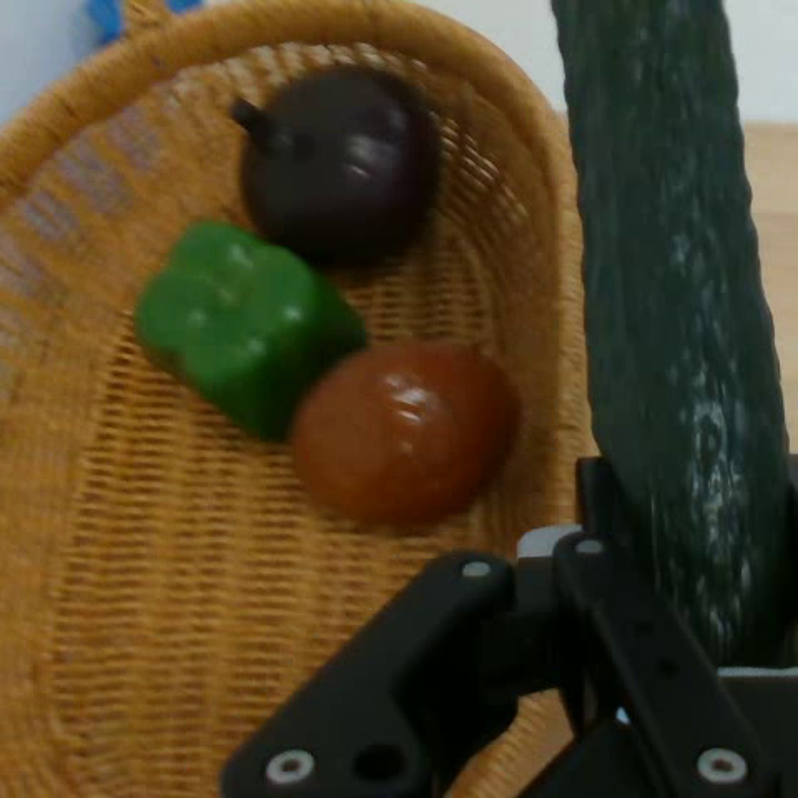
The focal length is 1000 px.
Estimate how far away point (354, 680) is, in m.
0.117
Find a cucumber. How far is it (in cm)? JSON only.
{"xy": [682, 349], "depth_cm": 16.9}
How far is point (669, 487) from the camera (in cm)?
16.6
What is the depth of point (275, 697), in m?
0.355
